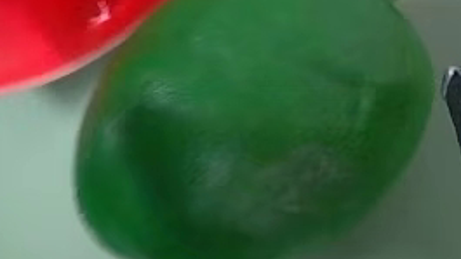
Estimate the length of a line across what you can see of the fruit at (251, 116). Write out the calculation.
Actual span ~ 6.8 cm
Edge pixels: (81, 212), (413, 26)
Apparent span = sqrt((413 - 81)**2 + (212 - 26)**2) = 381 px
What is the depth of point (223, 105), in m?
0.113
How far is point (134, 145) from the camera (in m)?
0.118
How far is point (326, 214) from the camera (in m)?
0.114
